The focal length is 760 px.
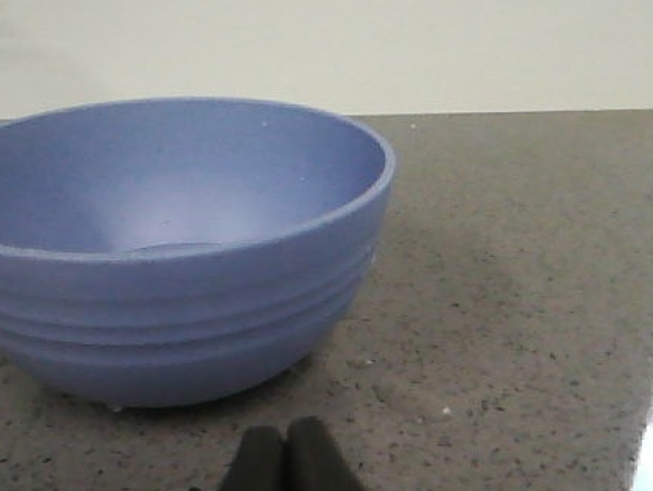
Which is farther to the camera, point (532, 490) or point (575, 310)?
point (575, 310)

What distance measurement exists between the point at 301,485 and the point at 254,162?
0.222 m

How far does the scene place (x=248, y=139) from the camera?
302 millimetres

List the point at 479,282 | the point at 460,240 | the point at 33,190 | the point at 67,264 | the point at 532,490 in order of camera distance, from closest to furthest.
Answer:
the point at 67,264
the point at 532,490
the point at 33,190
the point at 479,282
the point at 460,240

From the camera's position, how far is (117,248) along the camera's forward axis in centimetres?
30.4

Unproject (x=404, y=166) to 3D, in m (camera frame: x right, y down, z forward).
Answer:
(0.045, -0.046, 0.451)

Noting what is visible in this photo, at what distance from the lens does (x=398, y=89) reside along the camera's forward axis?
1.904ft

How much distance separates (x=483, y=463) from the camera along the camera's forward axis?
221 mm

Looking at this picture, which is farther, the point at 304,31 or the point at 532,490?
the point at 304,31

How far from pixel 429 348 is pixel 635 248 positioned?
0.137 meters

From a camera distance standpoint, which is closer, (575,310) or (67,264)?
(67,264)

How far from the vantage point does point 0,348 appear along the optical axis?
0.206 meters

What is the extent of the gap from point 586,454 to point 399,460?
55 millimetres

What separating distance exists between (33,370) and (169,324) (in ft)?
0.168

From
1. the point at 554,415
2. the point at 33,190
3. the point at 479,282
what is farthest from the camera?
the point at 479,282

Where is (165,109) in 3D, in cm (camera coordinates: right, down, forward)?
(-6.3, -5.3, 29.8)

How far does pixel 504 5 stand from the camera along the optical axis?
0.562 m

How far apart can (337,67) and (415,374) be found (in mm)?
356

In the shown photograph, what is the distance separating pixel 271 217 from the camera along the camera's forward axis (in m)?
0.304

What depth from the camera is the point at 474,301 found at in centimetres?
30.8

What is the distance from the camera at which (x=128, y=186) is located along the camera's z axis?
303 millimetres

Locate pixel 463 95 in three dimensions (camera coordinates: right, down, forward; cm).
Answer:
(10.3, -11.3, 58.7)

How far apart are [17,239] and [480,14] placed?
399 millimetres
